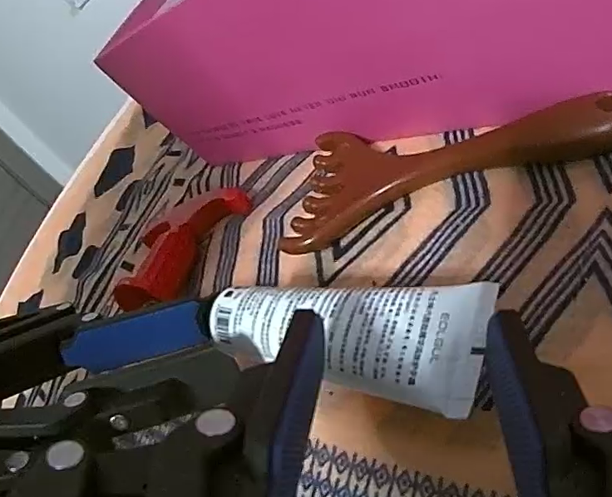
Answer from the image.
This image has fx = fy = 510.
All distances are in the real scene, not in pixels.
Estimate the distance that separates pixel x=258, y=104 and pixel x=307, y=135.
3 centimetres
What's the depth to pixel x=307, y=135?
25 centimetres
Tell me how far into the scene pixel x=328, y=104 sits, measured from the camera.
22 centimetres
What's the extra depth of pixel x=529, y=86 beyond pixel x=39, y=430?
5 centimetres
